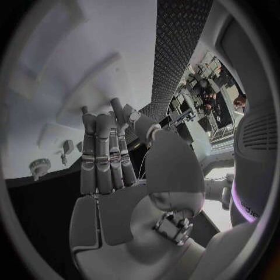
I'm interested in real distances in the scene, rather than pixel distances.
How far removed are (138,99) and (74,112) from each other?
137mm

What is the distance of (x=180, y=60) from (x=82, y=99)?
0.657 feet

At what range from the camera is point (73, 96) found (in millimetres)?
71

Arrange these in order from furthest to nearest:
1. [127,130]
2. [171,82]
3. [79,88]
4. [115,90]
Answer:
1. [127,130]
2. [171,82]
3. [115,90]
4. [79,88]

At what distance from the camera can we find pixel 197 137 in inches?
103.37

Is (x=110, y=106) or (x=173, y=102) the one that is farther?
(x=173, y=102)

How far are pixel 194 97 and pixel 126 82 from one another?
2.722 meters

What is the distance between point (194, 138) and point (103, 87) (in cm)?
348.1

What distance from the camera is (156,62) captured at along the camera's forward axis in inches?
4.23

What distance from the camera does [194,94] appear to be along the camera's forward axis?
1.875 m

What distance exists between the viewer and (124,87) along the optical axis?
11.7 centimetres

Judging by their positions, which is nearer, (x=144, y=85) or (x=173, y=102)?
(x=144, y=85)

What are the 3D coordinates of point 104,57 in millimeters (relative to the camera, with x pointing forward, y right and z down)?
(61, -36, -69)

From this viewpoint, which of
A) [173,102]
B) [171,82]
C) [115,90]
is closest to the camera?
[115,90]

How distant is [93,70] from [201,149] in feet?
12.274

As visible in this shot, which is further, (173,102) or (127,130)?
(173,102)

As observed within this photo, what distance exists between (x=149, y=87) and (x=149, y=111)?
0.142 m

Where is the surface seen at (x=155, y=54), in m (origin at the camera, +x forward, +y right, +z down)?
(0.092, 0.027, -0.105)

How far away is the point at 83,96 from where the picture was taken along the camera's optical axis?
8.0 centimetres

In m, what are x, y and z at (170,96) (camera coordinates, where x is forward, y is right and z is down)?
(0.276, 0.126, -0.136)

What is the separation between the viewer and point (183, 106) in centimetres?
128.4

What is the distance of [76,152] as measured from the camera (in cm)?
19.2

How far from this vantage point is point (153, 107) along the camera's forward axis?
284mm
